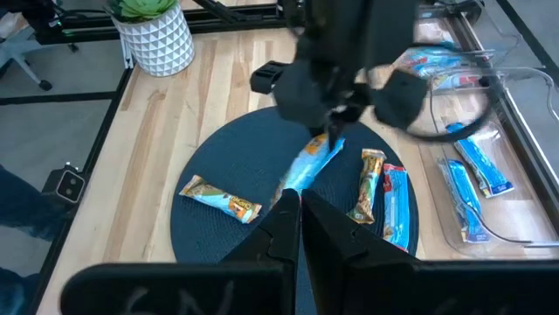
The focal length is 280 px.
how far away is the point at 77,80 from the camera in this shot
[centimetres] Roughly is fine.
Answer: around 192 cm
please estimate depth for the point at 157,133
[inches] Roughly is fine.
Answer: around 21 in
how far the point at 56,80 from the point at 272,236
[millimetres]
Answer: around 2454 mm
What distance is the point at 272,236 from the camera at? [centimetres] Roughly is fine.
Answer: around 7 cm
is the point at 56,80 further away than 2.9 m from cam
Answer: no
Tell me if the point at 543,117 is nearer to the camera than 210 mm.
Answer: no
